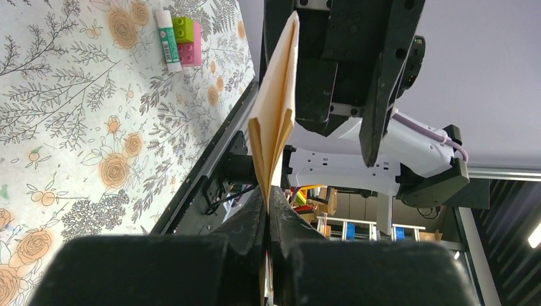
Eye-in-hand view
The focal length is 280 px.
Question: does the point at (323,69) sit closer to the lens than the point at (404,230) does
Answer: yep

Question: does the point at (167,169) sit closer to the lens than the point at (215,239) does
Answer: nope

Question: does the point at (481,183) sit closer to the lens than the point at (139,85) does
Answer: nope

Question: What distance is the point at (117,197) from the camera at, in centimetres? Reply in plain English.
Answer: In camera coordinates, the point at (117,197) has a depth of 33.0 centimetres.

